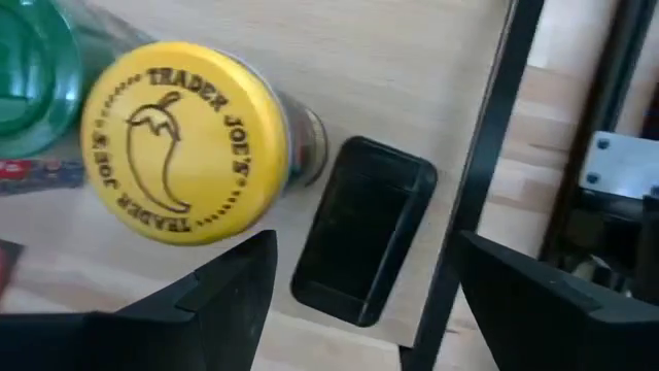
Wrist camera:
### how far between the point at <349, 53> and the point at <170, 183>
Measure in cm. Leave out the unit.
12.9

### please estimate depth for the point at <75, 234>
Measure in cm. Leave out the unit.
20.0

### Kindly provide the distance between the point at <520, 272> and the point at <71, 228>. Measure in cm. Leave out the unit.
23.7

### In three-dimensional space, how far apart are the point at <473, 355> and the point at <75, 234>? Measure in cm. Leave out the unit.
36.6

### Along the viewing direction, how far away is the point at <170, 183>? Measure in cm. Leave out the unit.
7.9

